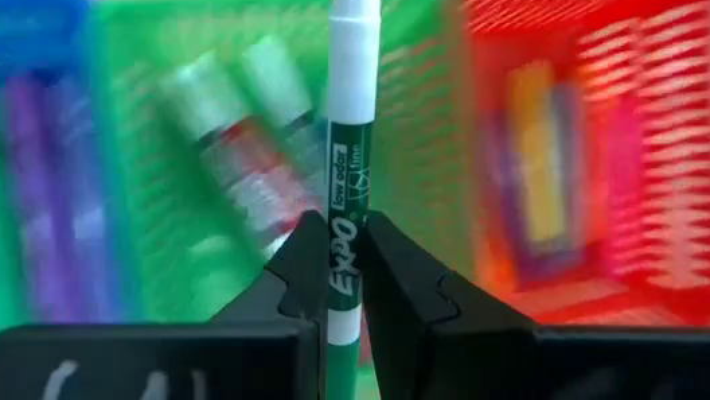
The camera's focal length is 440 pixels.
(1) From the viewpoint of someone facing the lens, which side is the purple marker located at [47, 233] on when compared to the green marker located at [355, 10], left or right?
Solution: Right
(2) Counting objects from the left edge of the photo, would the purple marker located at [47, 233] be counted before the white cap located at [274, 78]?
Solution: Yes
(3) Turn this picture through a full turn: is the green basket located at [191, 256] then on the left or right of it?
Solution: Left
